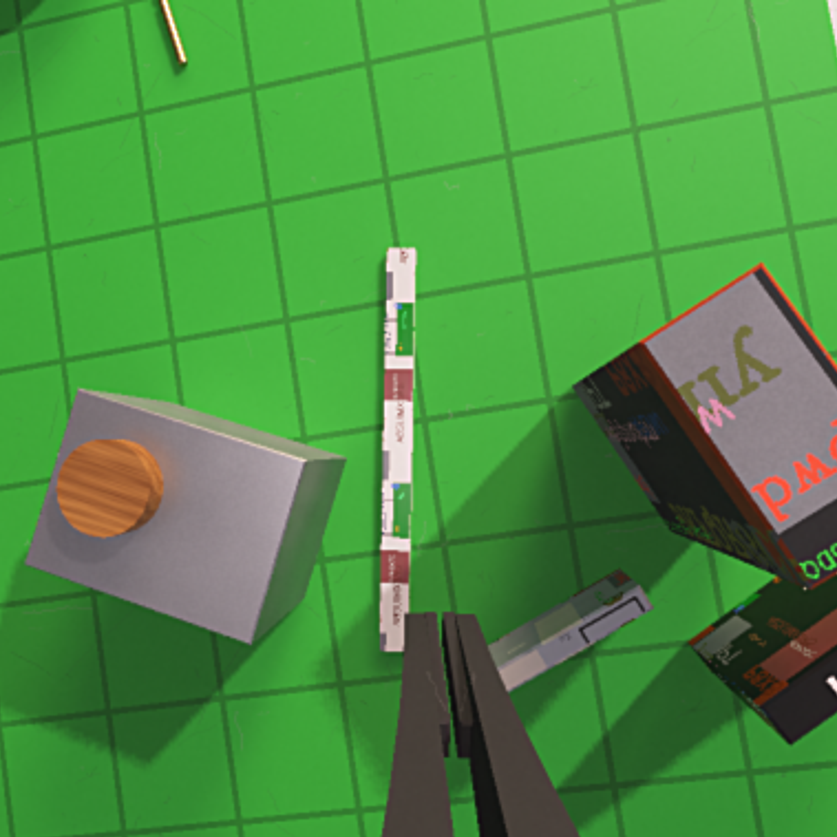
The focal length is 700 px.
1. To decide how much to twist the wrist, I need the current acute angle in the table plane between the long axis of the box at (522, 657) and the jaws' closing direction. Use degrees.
33
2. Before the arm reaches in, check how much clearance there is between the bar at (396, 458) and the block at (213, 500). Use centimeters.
1.2
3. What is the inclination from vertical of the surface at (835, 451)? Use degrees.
90
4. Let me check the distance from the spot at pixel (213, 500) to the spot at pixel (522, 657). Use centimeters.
9.5
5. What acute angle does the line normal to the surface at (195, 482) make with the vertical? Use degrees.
0
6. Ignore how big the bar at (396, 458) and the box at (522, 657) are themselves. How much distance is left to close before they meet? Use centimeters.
2.0
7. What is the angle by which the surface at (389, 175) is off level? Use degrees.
0
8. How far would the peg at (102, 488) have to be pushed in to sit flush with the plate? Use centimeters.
0.8
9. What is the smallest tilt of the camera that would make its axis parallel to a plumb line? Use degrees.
5
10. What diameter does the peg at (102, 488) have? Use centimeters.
2.4
